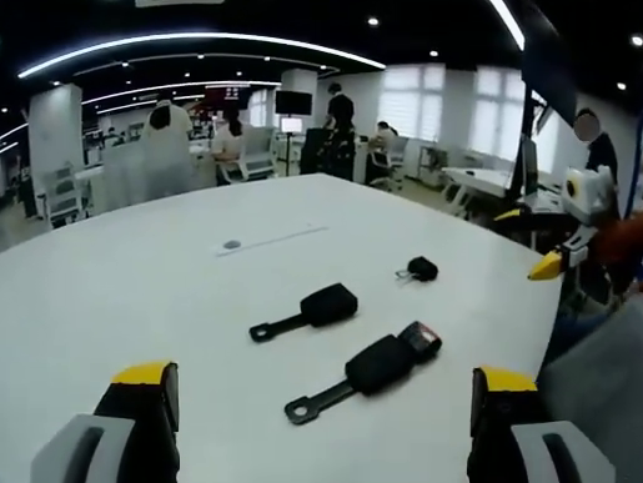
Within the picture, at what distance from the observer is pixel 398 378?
0.281m

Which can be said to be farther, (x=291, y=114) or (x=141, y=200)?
(x=291, y=114)

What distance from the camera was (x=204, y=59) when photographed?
4.309 meters

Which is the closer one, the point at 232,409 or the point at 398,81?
the point at 232,409

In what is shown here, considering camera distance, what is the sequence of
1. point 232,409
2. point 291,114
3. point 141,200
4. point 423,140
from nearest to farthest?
point 232,409
point 141,200
point 291,114
point 423,140

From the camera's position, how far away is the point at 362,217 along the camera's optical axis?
0.781m

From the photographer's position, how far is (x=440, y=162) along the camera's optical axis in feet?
12.957

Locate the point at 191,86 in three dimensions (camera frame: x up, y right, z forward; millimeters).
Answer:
(3807, -3187, 5120)

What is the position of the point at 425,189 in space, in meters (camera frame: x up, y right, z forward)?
(0.856, 1.685, 4.025)

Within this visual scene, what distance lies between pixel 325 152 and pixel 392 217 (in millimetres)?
2361

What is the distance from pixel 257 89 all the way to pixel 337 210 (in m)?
6.031

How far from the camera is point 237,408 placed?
235mm

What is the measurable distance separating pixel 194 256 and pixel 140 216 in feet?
1.388

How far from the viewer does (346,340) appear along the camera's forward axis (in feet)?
1.125

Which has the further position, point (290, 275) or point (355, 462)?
point (290, 275)

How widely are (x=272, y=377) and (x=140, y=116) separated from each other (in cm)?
704.7

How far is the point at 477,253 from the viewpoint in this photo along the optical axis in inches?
23.34

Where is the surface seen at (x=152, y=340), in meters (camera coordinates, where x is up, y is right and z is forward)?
(-0.142, -0.244, 0.307)

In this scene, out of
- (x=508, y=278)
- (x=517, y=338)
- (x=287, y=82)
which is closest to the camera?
(x=517, y=338)

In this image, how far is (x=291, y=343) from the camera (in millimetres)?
333

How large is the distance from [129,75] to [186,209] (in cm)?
626.6

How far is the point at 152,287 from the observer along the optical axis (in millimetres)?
418

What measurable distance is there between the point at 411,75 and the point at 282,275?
4.927 m
